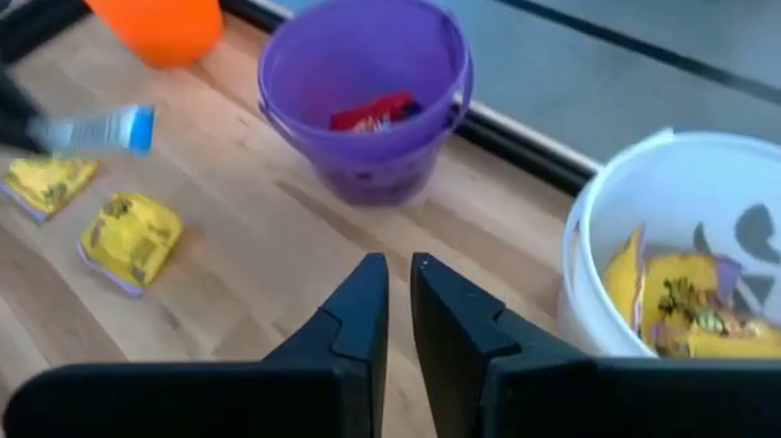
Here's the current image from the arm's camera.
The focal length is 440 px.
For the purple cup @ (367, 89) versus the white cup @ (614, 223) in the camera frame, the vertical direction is up.
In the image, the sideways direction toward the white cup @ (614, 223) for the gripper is right.
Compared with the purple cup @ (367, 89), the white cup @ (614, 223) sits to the right in the photo.
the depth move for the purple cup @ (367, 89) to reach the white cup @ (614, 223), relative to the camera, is closer
